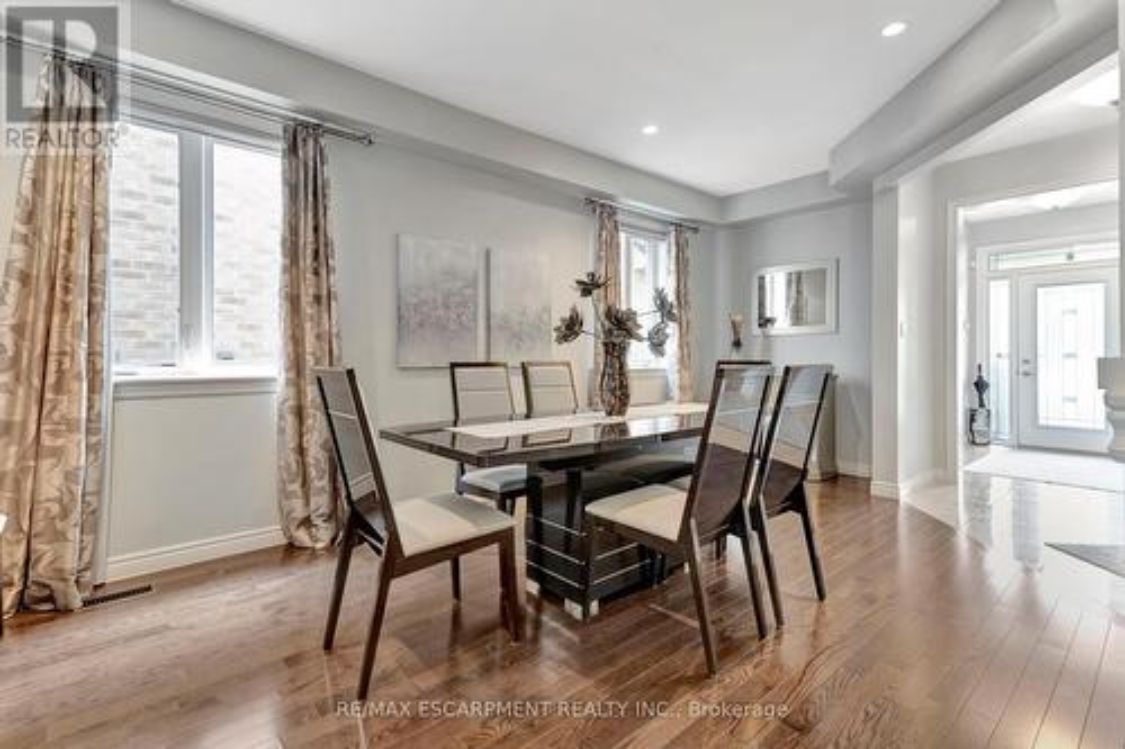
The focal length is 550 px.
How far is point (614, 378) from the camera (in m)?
2.922
